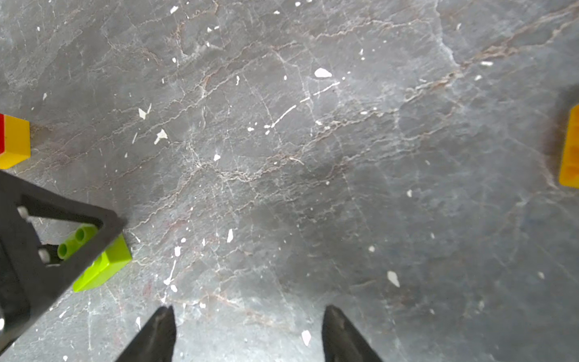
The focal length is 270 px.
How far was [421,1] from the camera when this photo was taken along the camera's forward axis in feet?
0.492

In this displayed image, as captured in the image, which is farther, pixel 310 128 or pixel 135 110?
pixel 135 110

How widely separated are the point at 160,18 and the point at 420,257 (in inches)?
8.61

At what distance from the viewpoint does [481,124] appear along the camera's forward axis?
0.456 feet

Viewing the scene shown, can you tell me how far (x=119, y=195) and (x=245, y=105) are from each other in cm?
10.6

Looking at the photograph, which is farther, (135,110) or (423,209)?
(135,110)

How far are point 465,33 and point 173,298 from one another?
0.679 feet

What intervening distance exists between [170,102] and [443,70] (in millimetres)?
161

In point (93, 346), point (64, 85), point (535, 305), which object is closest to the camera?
point (535, 305)

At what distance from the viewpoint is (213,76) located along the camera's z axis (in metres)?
0.171

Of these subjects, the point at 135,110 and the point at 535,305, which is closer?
the point at 535,305

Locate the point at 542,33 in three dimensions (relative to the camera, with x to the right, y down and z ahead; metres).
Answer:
(0.114, -0.063, 0.138)

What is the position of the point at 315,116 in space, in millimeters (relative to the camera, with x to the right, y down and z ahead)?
(13, -34, 155)

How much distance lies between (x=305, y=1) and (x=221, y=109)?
0.264 ft

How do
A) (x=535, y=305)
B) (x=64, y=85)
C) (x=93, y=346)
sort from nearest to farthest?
1. (x=535, y=305)
2. (x=93, y=346)
3. (x=64, y=85)

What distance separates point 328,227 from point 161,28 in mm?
175

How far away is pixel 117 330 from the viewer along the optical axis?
0.542 feet

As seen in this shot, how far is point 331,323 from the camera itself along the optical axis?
0.291 ft

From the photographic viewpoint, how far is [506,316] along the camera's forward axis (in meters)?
0.130

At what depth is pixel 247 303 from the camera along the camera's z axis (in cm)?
15.1

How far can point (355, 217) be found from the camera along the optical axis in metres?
0.145

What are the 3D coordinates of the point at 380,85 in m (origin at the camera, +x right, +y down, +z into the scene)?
(0.047, -0.048, 0.150)

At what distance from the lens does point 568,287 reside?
0.419 ft
